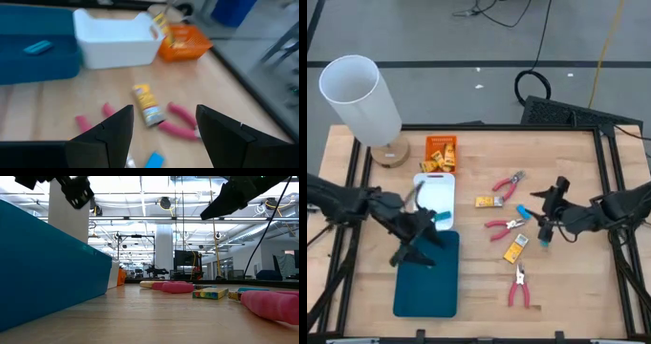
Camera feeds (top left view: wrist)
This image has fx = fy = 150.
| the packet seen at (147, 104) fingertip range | 19.6 cm |
